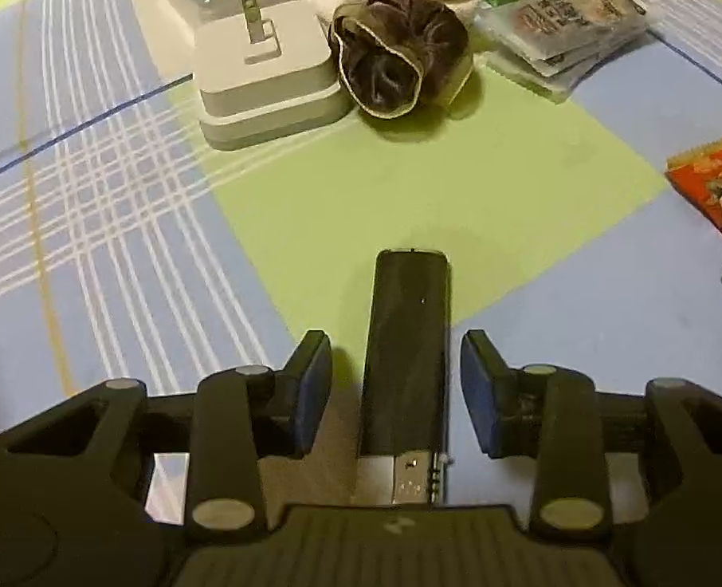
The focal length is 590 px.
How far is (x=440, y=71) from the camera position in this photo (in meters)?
0.211

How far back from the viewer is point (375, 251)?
19.7 centimetres

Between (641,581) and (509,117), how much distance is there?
20.5 cm

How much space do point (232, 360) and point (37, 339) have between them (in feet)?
0.249

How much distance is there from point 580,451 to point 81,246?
0.195 meters

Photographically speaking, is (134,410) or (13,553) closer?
(13,553)

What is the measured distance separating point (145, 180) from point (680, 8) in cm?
28.5

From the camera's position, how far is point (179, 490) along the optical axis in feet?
0.507

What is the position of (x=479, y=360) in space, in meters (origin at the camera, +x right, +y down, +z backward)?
(0.024, 0.014, -0.121)

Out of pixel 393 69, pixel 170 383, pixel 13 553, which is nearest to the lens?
pixel 13 553

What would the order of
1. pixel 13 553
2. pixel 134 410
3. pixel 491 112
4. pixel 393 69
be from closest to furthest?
pixel 13 553 < pixel 134 410 < pixel 393 69 < pixel 491 112

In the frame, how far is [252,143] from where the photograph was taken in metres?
0.229

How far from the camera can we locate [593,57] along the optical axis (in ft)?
0.753

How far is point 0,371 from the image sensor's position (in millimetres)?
183

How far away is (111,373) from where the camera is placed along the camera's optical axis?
0.592ft

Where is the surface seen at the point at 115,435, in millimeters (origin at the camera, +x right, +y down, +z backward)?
(-36, 22, -81)

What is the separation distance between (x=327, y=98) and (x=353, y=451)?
13.6 cm

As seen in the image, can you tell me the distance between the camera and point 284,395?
11.1cm

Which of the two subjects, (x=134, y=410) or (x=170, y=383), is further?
(x=170, y=383)

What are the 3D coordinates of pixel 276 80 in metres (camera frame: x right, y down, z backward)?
(-0.033, -0.080, -0.215)

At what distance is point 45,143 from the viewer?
244 millimetres

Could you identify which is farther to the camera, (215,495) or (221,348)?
(221,348)

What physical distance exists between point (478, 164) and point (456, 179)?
0.011 meters
